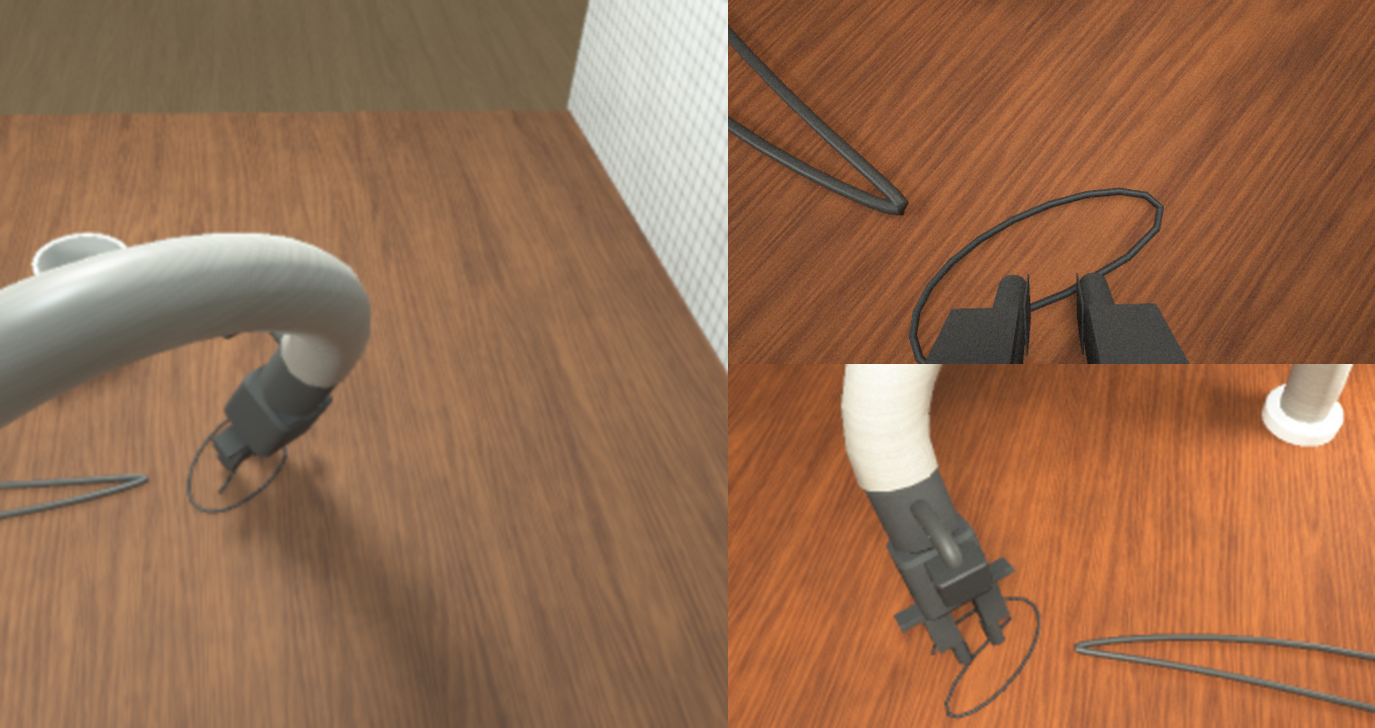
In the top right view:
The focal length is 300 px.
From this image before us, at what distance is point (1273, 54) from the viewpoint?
0.515 ft

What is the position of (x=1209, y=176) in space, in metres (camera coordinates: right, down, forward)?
(0.077, -0.003, 0.145)

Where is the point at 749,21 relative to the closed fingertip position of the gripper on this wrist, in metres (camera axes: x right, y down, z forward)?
(-0.195, -0.152, 0.064)

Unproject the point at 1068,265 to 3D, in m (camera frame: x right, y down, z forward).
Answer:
(0.008, 0.039, 0.141)

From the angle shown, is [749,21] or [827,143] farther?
[749,21]

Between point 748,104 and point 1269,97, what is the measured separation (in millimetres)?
291

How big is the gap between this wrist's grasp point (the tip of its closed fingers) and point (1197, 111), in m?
0.115

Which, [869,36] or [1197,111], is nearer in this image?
[1197,111]

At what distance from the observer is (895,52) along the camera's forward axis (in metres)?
0.177

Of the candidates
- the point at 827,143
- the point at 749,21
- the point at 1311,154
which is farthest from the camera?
the point at 749,21

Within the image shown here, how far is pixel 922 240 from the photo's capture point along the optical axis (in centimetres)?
14.9

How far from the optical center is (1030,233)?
14.6 cm

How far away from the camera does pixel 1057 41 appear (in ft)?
0.558

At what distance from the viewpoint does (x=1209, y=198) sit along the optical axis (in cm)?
14.3

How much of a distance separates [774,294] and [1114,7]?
0.236m

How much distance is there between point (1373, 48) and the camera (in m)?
0.153

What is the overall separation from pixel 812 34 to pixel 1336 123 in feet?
0.972

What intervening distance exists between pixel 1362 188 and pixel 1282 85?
6.0 cm

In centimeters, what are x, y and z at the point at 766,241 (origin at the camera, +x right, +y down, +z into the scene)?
(-14.8, 3.1, 15.6)

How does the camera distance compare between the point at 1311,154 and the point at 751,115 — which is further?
the point at 751,115

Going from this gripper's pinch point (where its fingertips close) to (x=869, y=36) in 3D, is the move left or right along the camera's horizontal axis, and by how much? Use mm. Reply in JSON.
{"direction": "left", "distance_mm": 111}

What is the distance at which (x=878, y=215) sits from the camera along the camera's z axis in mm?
154

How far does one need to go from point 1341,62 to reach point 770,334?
31.4cm

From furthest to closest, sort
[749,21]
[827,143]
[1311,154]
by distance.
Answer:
[749,21] > [827,143] > [1311,154]

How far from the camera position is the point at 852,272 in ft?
0.488

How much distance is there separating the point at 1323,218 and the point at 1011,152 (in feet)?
0.489
